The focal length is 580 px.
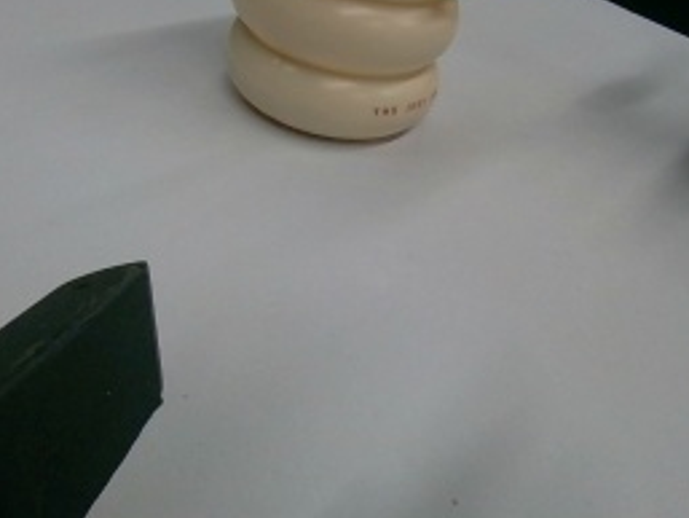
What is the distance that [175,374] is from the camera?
6.70 inches

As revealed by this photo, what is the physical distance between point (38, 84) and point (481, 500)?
0.240m

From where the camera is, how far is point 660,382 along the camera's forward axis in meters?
0.202

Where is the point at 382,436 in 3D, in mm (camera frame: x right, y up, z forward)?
(11, -51, 168)

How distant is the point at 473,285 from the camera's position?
0.716 feet

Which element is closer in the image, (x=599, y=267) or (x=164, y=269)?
(x=164, y=269)

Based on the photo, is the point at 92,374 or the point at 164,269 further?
the point at 164,269

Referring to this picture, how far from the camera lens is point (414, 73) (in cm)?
25.4

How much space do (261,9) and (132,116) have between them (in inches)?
2.82

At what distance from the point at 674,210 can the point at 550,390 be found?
155 millimetres

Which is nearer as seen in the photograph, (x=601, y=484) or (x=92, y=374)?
(x=92, y=374)

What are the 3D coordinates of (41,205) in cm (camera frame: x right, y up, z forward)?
(-10.3, 1.9, 20.7)

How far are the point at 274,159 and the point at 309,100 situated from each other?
29 mm

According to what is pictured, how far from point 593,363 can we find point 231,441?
12.7 centimetres

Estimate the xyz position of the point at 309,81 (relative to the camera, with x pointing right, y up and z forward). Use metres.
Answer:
(-0.014, 0.074, 0.242)

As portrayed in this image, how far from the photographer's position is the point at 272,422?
16.5cm

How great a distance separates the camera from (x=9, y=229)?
0.197 m

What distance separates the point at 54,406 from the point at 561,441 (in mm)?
156

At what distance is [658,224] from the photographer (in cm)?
27.5

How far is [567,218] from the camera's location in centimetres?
26.2

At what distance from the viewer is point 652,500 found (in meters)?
0.168

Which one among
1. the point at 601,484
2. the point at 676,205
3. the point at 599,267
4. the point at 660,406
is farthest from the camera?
the point at 676,205

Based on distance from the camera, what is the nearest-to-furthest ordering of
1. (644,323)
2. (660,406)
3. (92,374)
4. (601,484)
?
1. (92,374)
2. (601,484)
3. (660,406)
4. (644,323)
